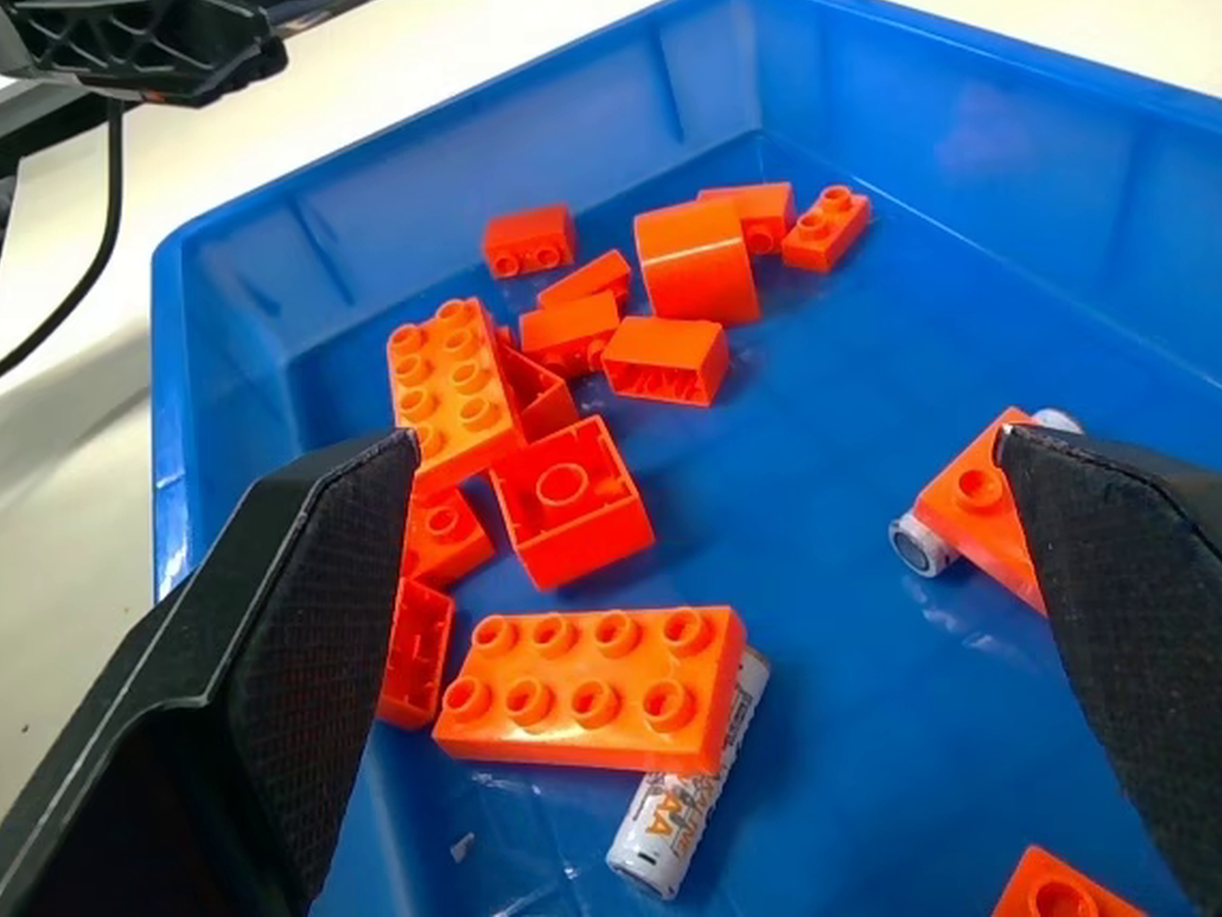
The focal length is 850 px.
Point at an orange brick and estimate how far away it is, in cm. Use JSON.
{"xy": [627, 691], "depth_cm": 16.0}
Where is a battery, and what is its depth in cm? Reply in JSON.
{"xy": [669, 811], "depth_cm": 14.8}
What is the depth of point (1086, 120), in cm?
19.2
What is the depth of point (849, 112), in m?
0.27
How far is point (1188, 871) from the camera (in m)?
0.07
